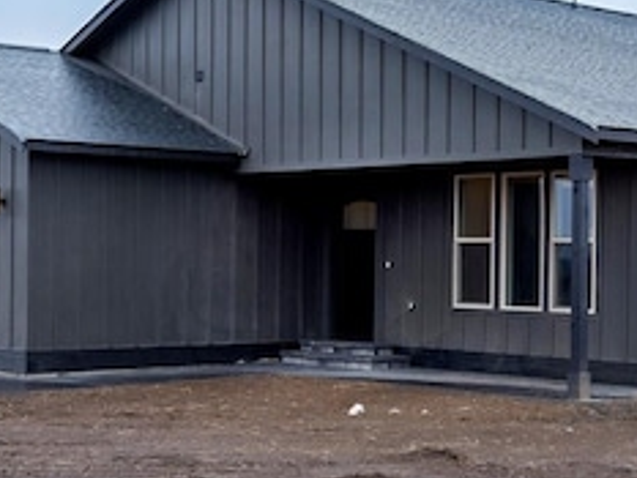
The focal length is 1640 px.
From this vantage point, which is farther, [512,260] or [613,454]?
[512,260]

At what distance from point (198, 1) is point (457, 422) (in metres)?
8.25

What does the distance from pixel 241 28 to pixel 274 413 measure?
6319 mm

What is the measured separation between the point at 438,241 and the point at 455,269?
421 mm

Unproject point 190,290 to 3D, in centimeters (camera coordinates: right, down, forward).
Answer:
(-152, 62, 1966)

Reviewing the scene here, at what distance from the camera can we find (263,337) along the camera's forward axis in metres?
20.4

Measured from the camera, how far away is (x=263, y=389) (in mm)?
17355

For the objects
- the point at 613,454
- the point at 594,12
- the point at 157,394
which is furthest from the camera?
the point at 594,12

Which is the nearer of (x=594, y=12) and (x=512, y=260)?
(x=512, y=260)

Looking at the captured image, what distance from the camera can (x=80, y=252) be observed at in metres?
18.7

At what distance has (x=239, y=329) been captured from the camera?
66.1ft

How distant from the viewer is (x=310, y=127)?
61.5 feet

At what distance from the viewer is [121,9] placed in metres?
21.7

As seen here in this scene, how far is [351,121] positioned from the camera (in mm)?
18106

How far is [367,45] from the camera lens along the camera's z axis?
706 inches

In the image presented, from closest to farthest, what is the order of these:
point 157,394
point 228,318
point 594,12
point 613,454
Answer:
1. point 613,454
2. point 157,394
3. point 228,318
4. point 594,12

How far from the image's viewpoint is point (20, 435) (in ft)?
44.6

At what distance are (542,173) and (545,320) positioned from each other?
161 cm

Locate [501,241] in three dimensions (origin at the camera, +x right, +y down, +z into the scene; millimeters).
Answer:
(2048, 30, 18289)

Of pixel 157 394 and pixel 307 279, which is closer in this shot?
pixel 157 394

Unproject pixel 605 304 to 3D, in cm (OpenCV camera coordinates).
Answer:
(300, 69, 1702)

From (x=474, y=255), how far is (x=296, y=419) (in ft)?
15.2

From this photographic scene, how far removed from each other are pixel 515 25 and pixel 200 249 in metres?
4.84
